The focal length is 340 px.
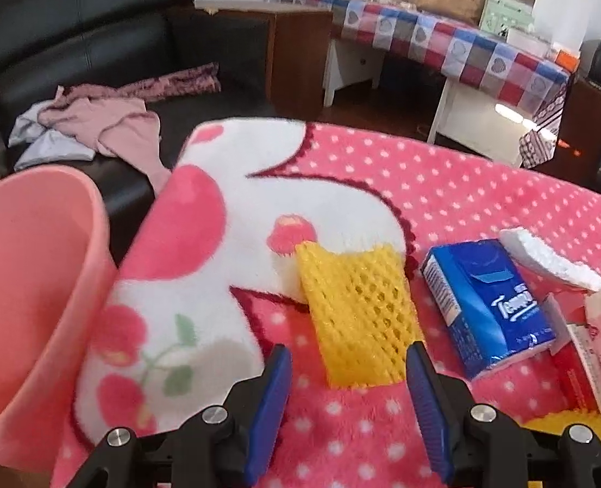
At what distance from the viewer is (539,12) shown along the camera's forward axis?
95.5cm

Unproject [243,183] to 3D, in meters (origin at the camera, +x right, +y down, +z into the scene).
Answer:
(-0.040, -0.042, 0.229)

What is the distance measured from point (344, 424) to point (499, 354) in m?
0.080

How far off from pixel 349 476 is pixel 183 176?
0.688 feet

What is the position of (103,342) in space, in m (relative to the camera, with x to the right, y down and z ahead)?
(-0.099, 0.046, 0.140)

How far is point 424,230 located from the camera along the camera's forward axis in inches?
8.57

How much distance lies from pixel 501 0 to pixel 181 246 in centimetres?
152.8

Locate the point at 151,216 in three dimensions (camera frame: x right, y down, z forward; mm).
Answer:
(-98, -19, 206)

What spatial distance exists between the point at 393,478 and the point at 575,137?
111.4cm

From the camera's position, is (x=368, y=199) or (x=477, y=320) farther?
(x=368, y=199)

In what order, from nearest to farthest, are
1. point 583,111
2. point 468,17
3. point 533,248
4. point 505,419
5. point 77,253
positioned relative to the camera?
point 505,419 < point 533,248 < point 77,253 < point 583,111 < point 468,17

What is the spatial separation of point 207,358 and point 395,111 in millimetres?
1607

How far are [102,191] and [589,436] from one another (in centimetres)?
59.7

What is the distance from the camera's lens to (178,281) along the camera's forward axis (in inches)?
6.94

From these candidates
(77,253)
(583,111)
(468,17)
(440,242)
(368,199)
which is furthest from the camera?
(468,17)

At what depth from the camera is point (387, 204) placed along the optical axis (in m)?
0.232

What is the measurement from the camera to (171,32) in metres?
0.793

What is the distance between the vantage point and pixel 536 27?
3.054 feet

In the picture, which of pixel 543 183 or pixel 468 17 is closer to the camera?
pixel 543 183

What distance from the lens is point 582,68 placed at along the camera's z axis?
97.0 cm

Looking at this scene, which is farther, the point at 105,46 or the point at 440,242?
the point at 105,46

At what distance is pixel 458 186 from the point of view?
24.8 centimetres

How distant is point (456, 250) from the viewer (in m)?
0.171
